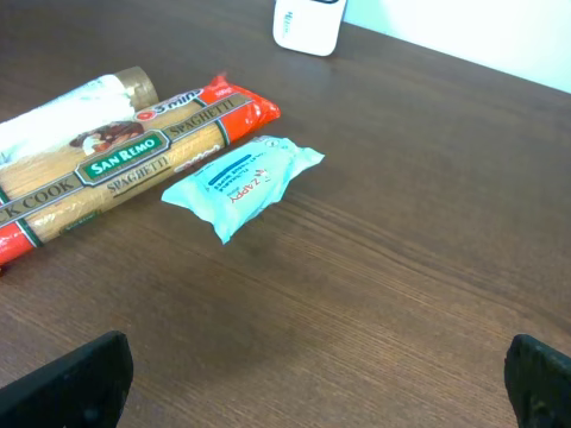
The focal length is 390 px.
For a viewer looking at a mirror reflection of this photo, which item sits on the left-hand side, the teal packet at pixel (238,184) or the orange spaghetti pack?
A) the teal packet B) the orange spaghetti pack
A
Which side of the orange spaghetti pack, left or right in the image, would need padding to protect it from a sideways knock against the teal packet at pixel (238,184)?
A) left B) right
B
